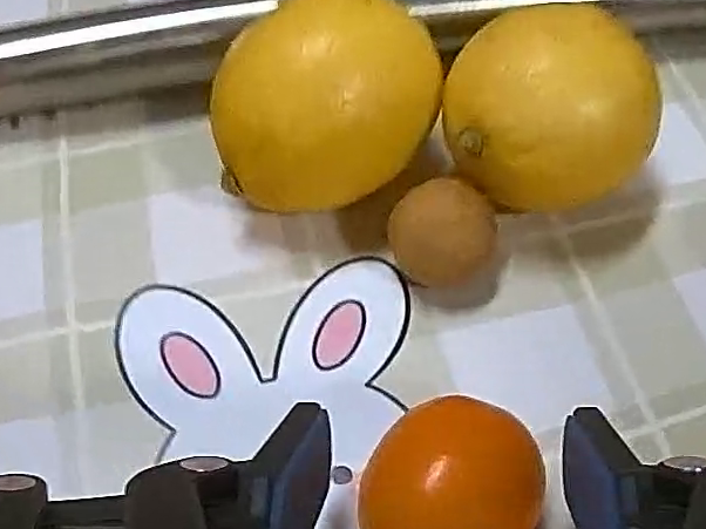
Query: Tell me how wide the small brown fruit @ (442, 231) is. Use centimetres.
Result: 2.7
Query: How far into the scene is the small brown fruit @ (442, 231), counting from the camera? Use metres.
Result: 0.211
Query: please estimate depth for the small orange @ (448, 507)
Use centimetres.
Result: 15.9
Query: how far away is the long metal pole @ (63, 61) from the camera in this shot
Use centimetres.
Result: 23.7
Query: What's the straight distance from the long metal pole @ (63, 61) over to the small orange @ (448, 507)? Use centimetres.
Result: 16.9
